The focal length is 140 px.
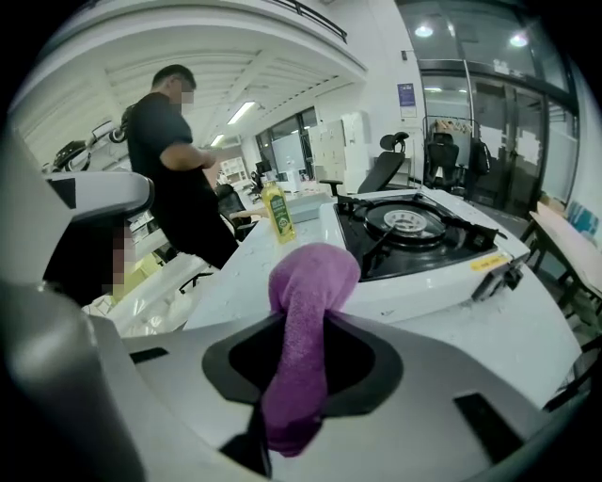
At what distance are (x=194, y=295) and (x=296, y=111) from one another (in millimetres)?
4951

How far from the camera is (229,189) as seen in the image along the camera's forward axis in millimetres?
1798

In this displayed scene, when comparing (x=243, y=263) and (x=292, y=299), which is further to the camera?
(x=243, y=263)

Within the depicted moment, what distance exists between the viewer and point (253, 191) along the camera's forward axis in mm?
4668

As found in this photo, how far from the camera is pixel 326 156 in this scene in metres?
2.930

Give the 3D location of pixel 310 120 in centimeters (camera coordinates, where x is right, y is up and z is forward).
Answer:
(16.2, 342.8, 329.4)

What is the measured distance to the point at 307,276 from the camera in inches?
3.91

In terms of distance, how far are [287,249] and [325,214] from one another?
133 millimetres

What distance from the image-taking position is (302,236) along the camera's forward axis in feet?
1.263

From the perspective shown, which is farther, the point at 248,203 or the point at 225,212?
the point at 248,203

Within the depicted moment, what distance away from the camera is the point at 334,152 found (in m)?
2.766

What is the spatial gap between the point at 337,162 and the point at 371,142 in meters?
0.834

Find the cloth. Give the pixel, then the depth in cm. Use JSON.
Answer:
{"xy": [308, 282], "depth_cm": 9.6}

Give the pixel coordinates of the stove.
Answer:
(414, 231)

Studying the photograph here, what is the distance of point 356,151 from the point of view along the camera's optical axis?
2.432 meters

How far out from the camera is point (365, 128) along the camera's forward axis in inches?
86.79

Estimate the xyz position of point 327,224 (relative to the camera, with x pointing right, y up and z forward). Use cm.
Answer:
(3.9, 3.1, 24.2)

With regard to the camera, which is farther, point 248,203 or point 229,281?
point 248,203

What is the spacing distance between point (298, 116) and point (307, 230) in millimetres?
4762
